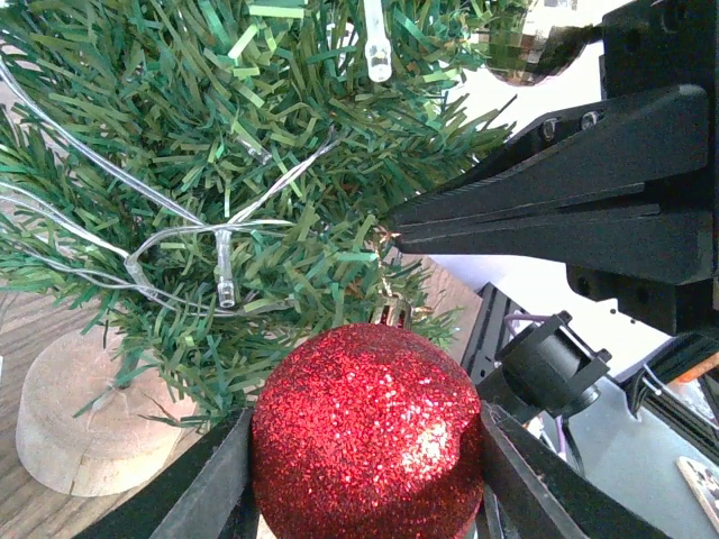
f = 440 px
Of the two, point x=660, y=26 and point x=540, y=521, the farther is point x=660, y=26.
Along the camera's viewing axis, point x=144, y=212 is 18.0cm out.
Looking at point x=682, y=89 and point x=584, y=23, the camera sits closer to point x=682, y=89.
Point x=518, y=157 and point x=237, y=35 differ in depth, and the closer of them is point x=237, y=35.
The estimated distance from point x=682, y=89 to point x=144, y=212 is 18.3cm.
Going straight from point x=660, y=26 to point x=540, y=521 covers 12.9cm.
